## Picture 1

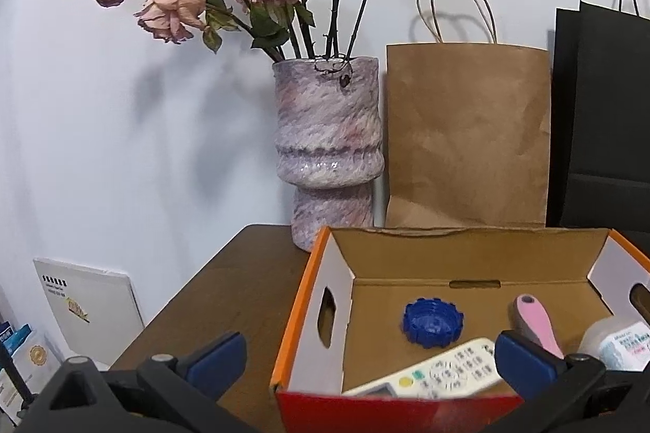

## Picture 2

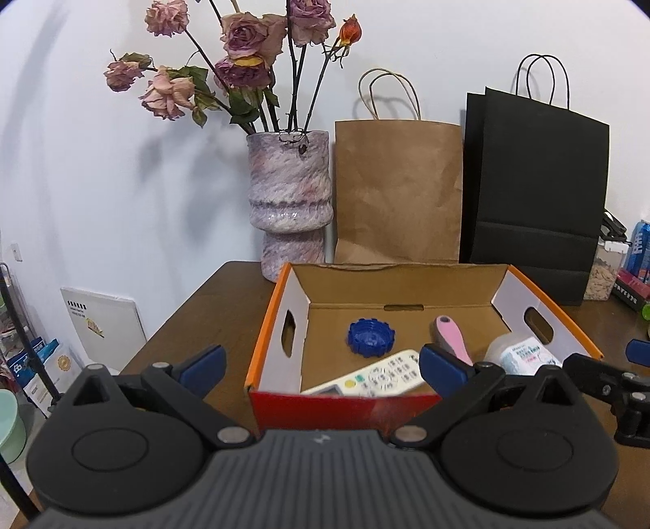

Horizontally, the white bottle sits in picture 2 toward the right.
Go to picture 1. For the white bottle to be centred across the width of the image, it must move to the left.
